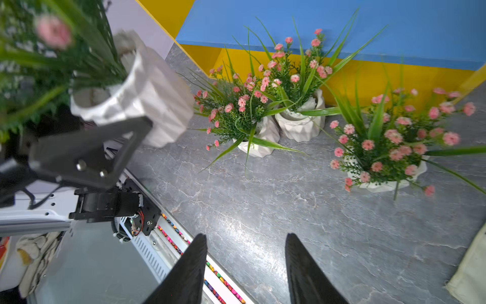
1. The potted plant at (383, 153) — how much sideways and how much up or down to line up? Reply in plain English.
Move the gripper 14.8 centimeters to the right and 0.1 centimeters up.
2. Where's the white flower pot at (267, 126) relative to the claw, left or right? Reply in plain English.
From what I can see, right.
3. Would a 20 centimeters advance of the TCP along its approach vector fall short of the potted plant at (383, 153)? Reply YES or NO.
NO
4. Is the white flower pot at (267, 126) still farther away than 13 centimeters along the line the tool tip is pointing? Reply YES or NO.
YES
